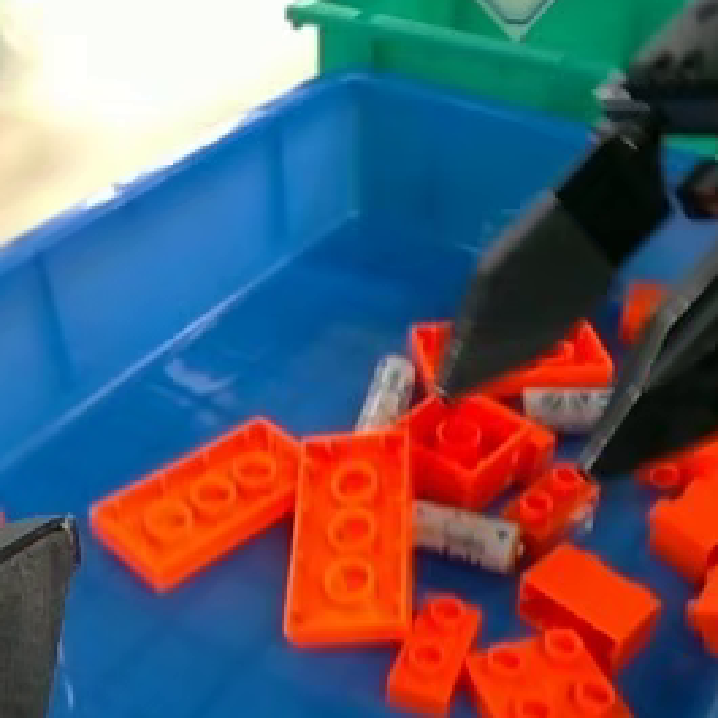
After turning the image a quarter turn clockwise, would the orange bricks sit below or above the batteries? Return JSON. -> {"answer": "above"}
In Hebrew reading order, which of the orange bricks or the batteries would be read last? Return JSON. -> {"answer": "the orange bricks"}
